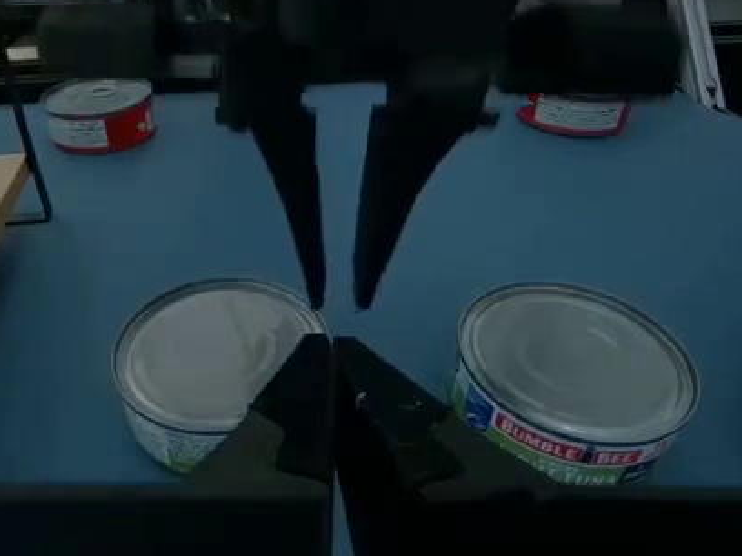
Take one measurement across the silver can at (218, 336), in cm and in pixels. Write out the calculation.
Real size ≈ 7.9 cm
Edge pixels: (130, 425), (271, 284)
Size in pixels = sqrt((271 - 130)^2 + (425 - 284)^2) = 199 px
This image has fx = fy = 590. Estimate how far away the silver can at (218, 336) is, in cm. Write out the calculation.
Depth = focal length * real size / size in pixels = 590 * 7.9 / 199 = 23.4 cm
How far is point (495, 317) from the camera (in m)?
0.25
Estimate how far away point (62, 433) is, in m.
0.24
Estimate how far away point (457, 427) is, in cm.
7.0
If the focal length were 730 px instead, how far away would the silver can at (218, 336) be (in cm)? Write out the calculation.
Depth = focal length * real size / size in pixels = 730 * 7.9 / 199 = 29.0 cm
